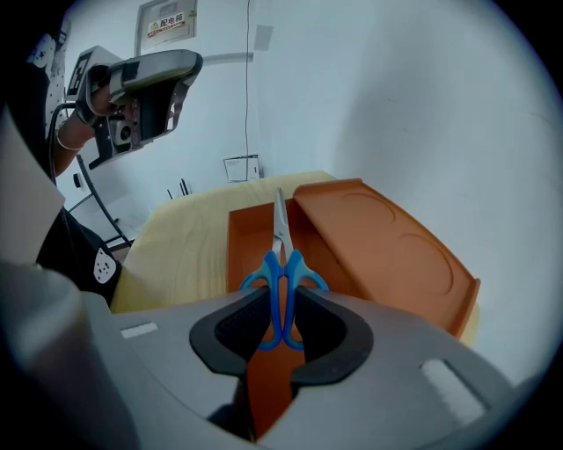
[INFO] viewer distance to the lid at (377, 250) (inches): 4.6
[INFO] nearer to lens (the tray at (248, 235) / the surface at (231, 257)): surface at (231, 257)
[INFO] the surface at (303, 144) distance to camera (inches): 22.2
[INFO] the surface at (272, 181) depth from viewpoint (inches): 16.5
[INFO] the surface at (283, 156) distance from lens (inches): 31.2
